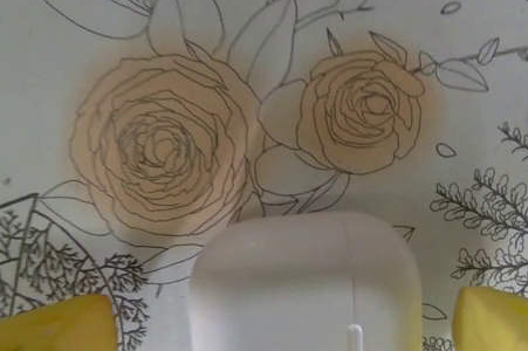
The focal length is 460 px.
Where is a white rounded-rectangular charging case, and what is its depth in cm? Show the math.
Location: (301, 322)
Endpoints: (190, 319), (420, 319)
Span in pixels = 420 - 190 = 230 px
Physical span ~ 4.3 cm
Depth = focal length * physical span / span in pixels = 460 * 4.3 / 230 = 8.6 cm
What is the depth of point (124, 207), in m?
0.096
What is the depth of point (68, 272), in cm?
9.7
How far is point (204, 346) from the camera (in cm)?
8.3
